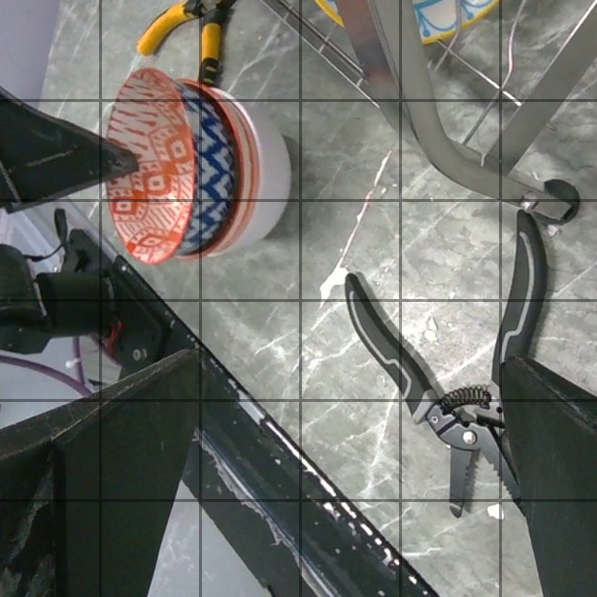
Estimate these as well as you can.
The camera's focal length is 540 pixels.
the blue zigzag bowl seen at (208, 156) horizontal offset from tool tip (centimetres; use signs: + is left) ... 9
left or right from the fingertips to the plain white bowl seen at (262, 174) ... left
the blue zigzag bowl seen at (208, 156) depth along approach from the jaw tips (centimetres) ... 18
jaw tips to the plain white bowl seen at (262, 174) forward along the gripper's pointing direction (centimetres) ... 19
